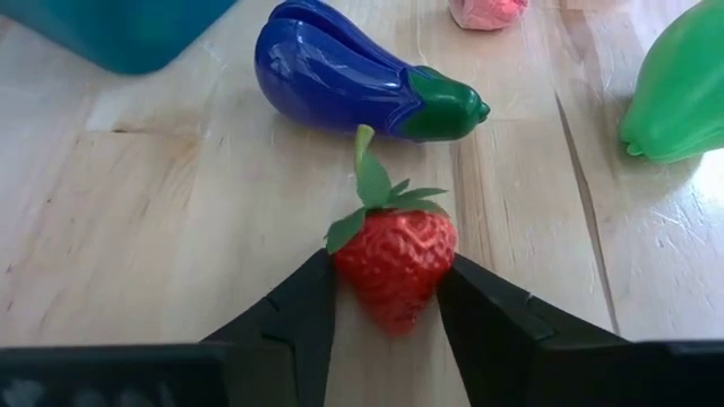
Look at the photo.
Relative to the gripper, the eggplant near (361,87) is on the left.
Given the location of the eggplant near (361,87), the move that brings the strawberry near (395,259) there in camera terms is 8 mm to the left, 48 mm up and 20 mm forward.
